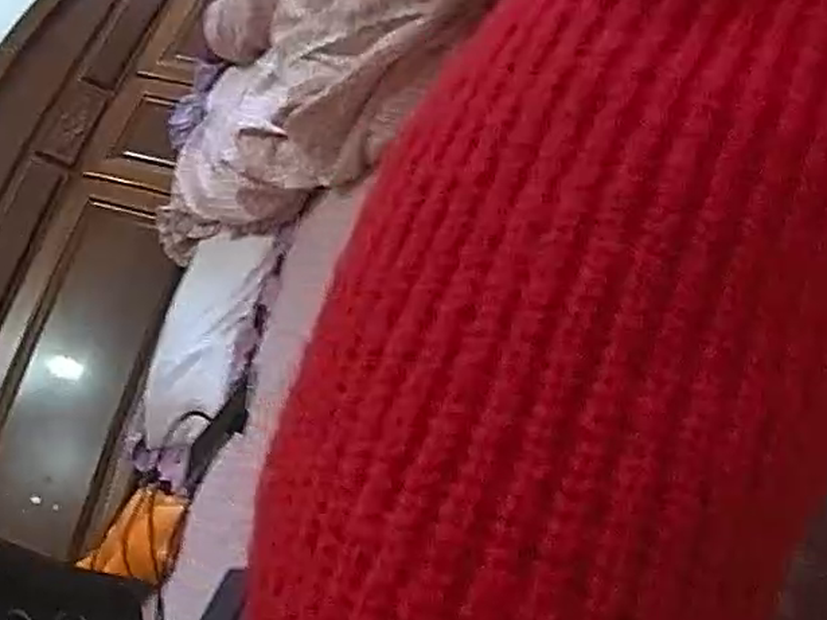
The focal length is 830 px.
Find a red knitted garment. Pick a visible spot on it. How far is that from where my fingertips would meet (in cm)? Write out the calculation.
Where the fingertips would meet: pixel (474, 610), depth ≈ 12.9 cm
Red knitted garment: pixel (611, 327), depth ≈ 8.7 cm
Ahead = object depth - fingertip depth = 8.7 - 12.9 = -4.2 cm
Right of the fingertips ≈ 1.4 cm
Down from the fingertips ≈ -4.2 cm
Total distance = sqrt(ahead^2 + right^2 + down^2) = sqrt((-4.2)^2 + 1.4^2 + (-4.2)^2) = 6.1 cm
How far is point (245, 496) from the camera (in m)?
0.75
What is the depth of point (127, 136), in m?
1.48
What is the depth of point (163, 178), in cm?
146.9
